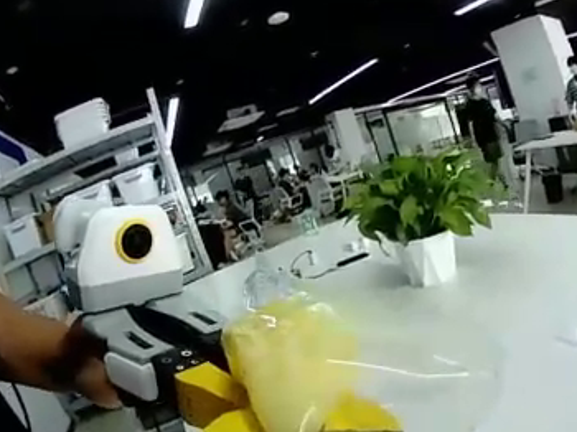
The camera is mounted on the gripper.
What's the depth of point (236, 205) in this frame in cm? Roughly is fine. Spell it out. Five hundred sixty-one centimetres.
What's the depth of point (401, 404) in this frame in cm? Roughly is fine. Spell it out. Forty-four centimetres.
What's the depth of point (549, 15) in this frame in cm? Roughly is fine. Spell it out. Three hundred twenty-eight centimetres.
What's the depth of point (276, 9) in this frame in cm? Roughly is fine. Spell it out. Three hundred twelve centimetres.
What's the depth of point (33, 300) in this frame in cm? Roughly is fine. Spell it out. One hundred ninety centimetres.
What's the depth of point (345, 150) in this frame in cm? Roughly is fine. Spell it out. Five hundred fifty-six centimetres.
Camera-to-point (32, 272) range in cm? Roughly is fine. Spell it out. Two hundred twenty-four centimetres.
